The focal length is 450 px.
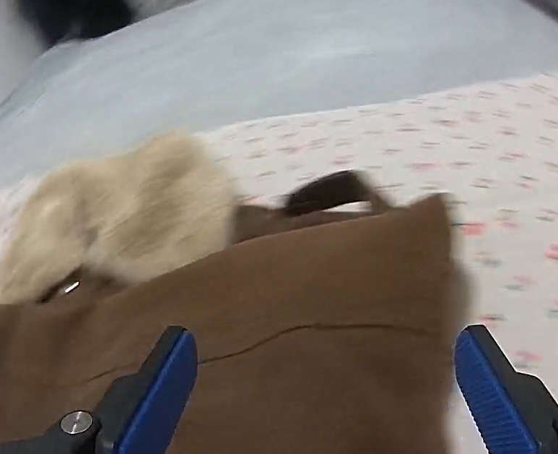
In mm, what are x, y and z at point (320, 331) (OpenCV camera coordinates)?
(22, 56, 235)

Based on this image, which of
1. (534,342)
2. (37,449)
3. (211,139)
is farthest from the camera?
(211,139)

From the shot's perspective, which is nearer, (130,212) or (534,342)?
(534,342)

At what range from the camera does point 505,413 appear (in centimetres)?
7.7

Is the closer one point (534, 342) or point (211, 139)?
point (534, 342)

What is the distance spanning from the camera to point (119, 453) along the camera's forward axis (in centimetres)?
7.2

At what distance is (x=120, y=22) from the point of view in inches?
79.58

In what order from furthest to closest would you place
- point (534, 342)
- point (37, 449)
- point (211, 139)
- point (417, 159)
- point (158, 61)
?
1. point (158, 61)
2. point (211, 139)
3. point (417, 159)
4. point (534, 342)
5. point (37, 449)

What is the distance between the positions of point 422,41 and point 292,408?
509mm

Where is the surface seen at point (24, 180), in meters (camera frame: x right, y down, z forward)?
(-0.419, -0.073, 0.642)

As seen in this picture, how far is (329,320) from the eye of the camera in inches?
9.32

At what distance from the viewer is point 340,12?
2.349 ft

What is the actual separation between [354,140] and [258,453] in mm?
307

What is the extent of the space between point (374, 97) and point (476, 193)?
20.1 centimetres

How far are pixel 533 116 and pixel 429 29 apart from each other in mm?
279

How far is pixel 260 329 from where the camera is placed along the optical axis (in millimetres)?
249

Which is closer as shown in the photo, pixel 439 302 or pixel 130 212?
pixel 439 302

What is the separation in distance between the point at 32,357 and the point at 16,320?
0.052m

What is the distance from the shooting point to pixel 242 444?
0.208 metres

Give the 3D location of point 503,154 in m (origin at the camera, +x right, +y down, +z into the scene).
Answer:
(0.187, -0.061, 0.334)

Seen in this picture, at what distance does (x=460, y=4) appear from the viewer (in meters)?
0.600

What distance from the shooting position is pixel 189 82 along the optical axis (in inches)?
27.06

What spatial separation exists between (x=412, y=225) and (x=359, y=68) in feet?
1.130
